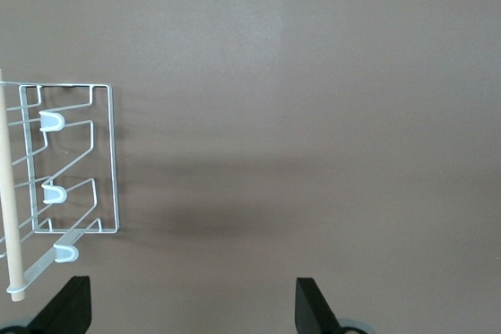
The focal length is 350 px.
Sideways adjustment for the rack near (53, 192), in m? Something like 0.168 m to the left.
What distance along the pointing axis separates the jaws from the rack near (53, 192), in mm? It's 212 mm.
